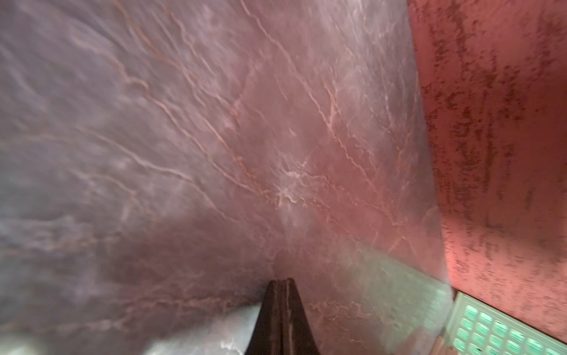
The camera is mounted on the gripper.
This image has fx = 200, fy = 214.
How far is it from the spot at column 459, row 251 over to the table at pixel column 214, row 123?
Options: 10 in | 18 in
18 in
I'm wondering how far the spot at column 284, row 281 is from the spot at column 364, row 103.
Options: 2 in | 7 in | 4 in
4 in
Say the depth of the table at pixel column 214, row 123.
Options: 6 in | 3 in
3 in
So how far away from us is the spot at column 459, row 251 in this picture?
Options: 7 in | 13 in | 19 in | 10 in
13 in
